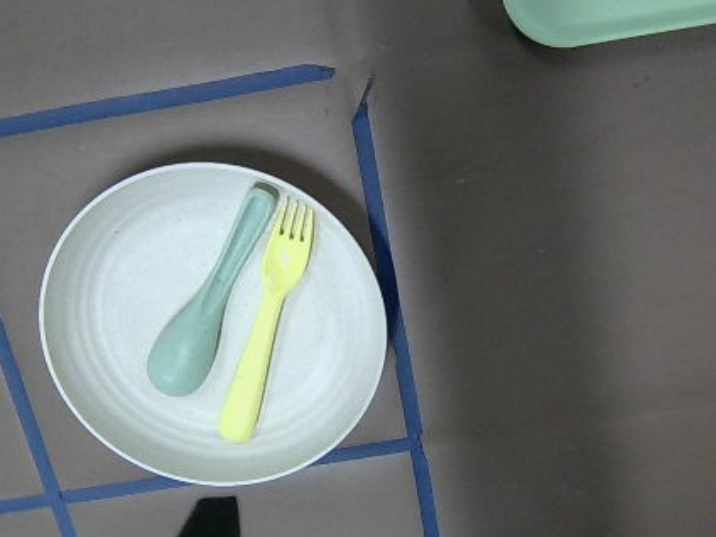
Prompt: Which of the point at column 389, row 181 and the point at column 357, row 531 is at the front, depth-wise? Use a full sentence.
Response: Depth-wise, of the point at column 389, row 181 and the point at column 357, row 531, the nearer is the point at column 389, row 181.

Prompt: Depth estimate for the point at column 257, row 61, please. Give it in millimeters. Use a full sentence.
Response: Measured from the camera, the point at column 257, row 61 is 431 mm away.

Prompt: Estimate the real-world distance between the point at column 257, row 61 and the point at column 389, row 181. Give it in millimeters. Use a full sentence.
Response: The 3D distance between the point at column 257, row 61 and the point at column 389, row 181 comes to 98 mm.

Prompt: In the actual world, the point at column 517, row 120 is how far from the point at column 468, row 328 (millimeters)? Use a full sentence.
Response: From the point at column 517, row 120 to the point at column 468, row 328 it is 129 mm.

